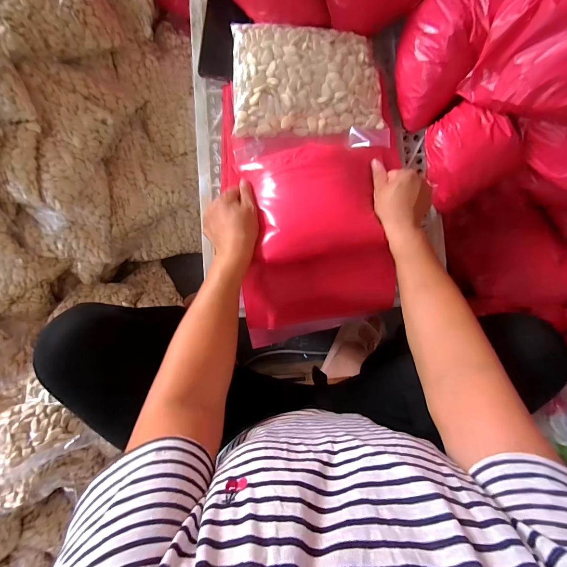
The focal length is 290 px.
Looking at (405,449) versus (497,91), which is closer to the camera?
(405,449)

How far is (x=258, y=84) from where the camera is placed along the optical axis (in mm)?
439

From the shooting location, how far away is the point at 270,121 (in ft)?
1.484

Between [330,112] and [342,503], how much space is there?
1.626ft

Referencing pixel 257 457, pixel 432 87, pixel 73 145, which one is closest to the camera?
pixel 257 457

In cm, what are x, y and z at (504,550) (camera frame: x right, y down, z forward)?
(13.7, 16.5, 18.5)

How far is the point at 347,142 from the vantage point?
457 millimetres

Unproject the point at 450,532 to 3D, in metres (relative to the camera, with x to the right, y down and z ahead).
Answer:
(0.107, 0.160, 0.191)

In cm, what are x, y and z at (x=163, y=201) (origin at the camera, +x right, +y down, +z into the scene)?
(-27.3, -18.7, 65.4)

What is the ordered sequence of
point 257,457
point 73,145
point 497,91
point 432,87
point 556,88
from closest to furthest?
point 257,457, point 556,88, point 497,91, point 432,87, point 73,145

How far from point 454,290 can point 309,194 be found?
0.740 ft

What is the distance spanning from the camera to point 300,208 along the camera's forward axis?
410mm

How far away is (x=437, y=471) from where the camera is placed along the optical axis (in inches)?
9.35

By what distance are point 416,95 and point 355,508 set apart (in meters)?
0.550

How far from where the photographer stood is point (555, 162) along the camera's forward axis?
43.5 cm

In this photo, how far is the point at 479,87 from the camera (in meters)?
0.417

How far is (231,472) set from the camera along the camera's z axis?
0.786ft

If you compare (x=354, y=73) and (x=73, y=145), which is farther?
(x=73, y=145)

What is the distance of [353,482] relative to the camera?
0.754 ft

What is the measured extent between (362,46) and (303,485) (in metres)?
0.591

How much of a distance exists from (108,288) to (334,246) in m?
0.557

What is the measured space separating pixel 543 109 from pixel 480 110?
7.7cm

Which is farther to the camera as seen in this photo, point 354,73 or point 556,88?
point 354,73
